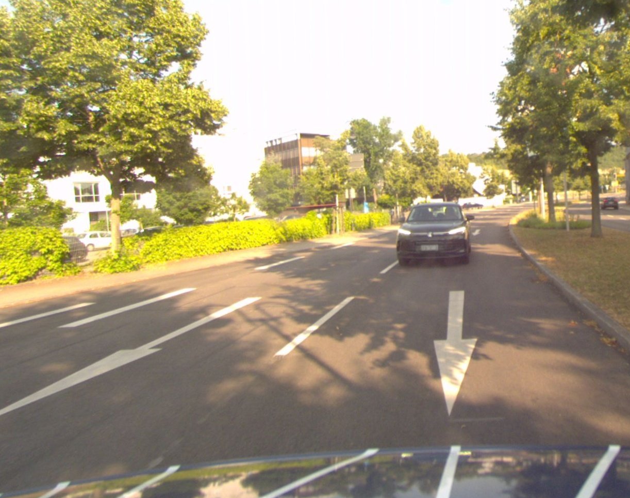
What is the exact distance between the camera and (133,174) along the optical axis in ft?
52.8

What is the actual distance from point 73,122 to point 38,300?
534cm

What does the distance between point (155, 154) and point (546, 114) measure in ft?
34.2

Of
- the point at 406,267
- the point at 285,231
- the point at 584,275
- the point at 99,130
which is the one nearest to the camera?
the point at 584,275

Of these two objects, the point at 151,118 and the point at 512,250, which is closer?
the point at 151,118

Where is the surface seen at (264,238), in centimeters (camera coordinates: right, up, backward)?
(-174, 45, -2077)

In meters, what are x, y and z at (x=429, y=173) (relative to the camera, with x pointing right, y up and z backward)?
(11.40, 7.44, -44.93)

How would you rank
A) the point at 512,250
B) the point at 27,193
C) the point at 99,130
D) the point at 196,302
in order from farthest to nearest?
1. the point at 27,193
2. the point at 512,250
3. the point at 99,130
4. the point at 196,302

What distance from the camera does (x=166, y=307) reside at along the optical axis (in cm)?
968

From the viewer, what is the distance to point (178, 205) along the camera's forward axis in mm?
41090

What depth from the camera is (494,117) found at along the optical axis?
1425 centimetres

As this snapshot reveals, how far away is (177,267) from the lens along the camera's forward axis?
16267mm

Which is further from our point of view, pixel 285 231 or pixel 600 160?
pixel 285 231

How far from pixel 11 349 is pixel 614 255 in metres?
11.7

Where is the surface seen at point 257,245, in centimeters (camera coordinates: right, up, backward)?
(-197, 18, -2050)

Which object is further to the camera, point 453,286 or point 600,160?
point 600,160

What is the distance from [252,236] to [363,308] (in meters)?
12.8

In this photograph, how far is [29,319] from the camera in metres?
9.84

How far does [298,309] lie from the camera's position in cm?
848

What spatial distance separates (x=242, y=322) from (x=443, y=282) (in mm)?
4124

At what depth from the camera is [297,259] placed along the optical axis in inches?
653

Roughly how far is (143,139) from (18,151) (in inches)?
153

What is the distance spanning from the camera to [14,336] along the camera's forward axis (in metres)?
8.63
